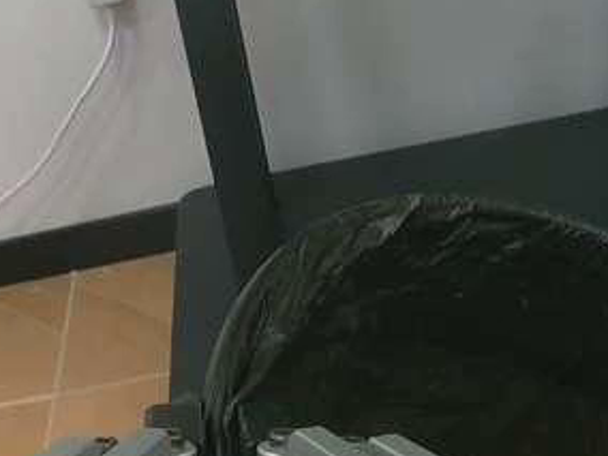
- the point at (x=435, y=116) depth estimate (inches): 38.8
- the point at (x=397, y=88) distance to camera (inches): 37.9
- estimated depth of the point at (x=56, y=377) (inches): 32.9
- the point at (x=43, y=234) vs the point at (x=542, y=193) closest: point at (x=542, y=193)
- measured depth of the point at (x=80, y=228) (inches): 38.7
- the point at (x=270, y=52) z distance from camera (inches): 36.2
